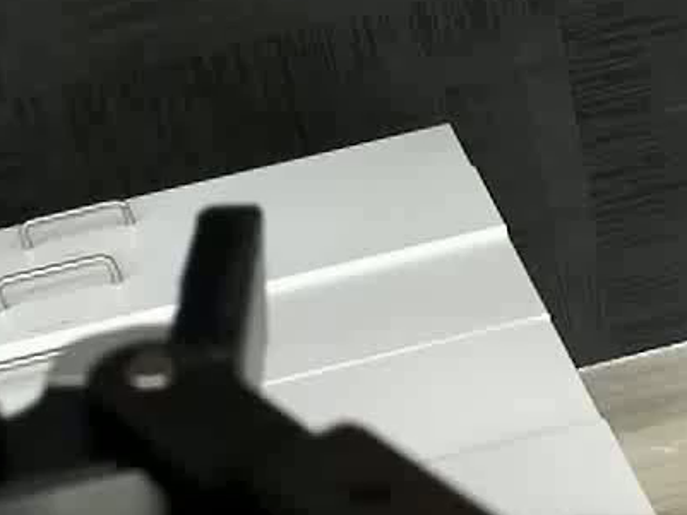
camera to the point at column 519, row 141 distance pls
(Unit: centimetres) 147.1 cm
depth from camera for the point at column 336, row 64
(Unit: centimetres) 140.9 cm
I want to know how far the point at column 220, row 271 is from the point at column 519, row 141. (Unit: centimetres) 135.8 cm
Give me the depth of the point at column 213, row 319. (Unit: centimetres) 12.9 cm
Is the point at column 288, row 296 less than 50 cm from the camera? No
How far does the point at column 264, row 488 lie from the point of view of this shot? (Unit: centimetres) 9.4 cm
